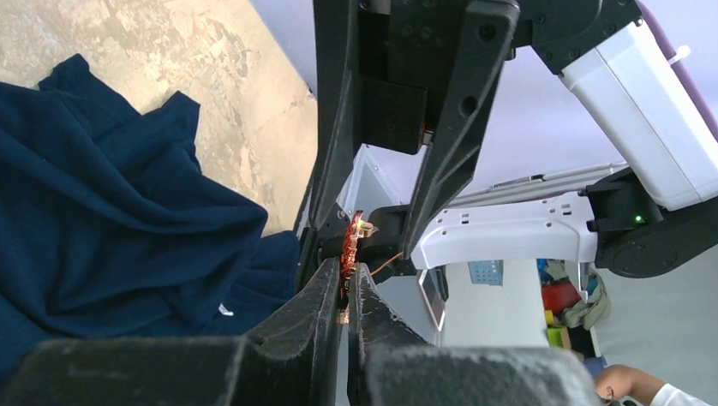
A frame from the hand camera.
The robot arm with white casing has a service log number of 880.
1. Length of the straight line joining the cloth @ (109,212) and point (592,209)? Reply in plain English.
As the crow flies, the cloth @ (109,212) to point (592,209) is 16.9 inches.
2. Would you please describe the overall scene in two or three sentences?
The view looks past dark gripper fingers toward a rumpled navy fabric on a pale, mottled surface. Another robot arm with white and black sections reaches in from the right, its black gripper close to the nearer one. In the background there are pale walls and floor, some colourful items, and part of a person's hand and white sleeve at the lower right.
3. Next: depth of point (616,344) minus depth of point (592,209). Reply in plain English.
The depth gap between point (592,209) and the farther point (616,344) is 74.1 inches.
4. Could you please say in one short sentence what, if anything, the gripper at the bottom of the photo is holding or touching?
It is holding a small, shiny, orange-red and copper-coloured item between its fingertips.
5. Which object lies further away from the lens, point (526,155) or point (487,26)? Reply in plain English.
When point (526,155) and point (487,26) are compared by camera distance, the farther is point (526,155).
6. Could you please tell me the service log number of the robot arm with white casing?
It is 880.
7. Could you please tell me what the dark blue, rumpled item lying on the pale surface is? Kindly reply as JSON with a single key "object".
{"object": "cloth"}
8. The cloth @ (109,212) vs point (253,28): is the first one farther from the camera? Answer yes or no.
no
